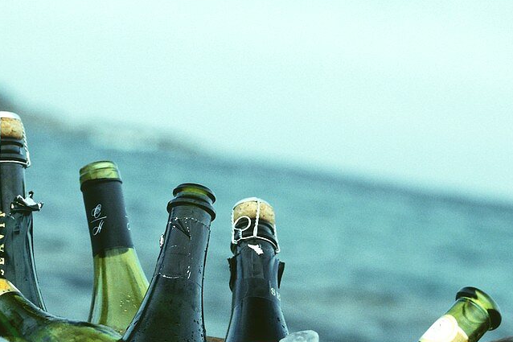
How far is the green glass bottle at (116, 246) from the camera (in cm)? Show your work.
Opposite edges: (109, 161), (120, 333)
Actual span ~ 12.1 cm
Span in the image = sqrt((120 - 109)**2 + (333 - 161)**2) = 172 px
Focal length ~ 1580 px
Depth = focal length * actual span / span in the image = 1580 * 12.1 / 172 = 111.2 cm
